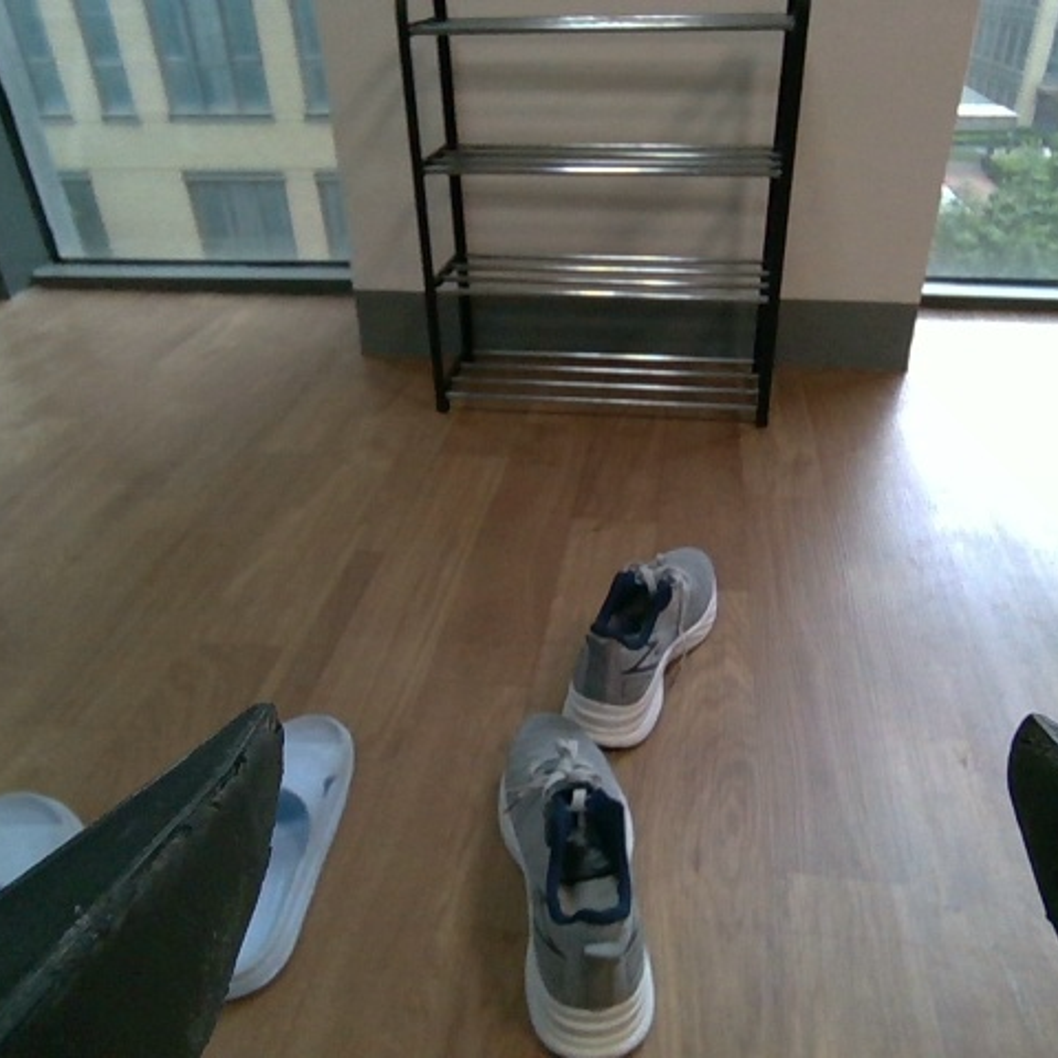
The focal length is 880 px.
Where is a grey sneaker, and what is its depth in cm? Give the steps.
Position in the image: (563, 810)
Edges: (528, 893), (630, 877)
Size in the image = √((630 − 528)² + (893 − 877)²) = 103 px
True size ≈ 6.5 cm
Distance = focal length × true size ÷ size in the image = 880 × 6.5 ÷ 103 = 55.5 cm
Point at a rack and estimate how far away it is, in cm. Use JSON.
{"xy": [655, 380], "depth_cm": 145.1}
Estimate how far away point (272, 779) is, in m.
0.097
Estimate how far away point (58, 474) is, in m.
1.200
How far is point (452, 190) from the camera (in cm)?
140.6
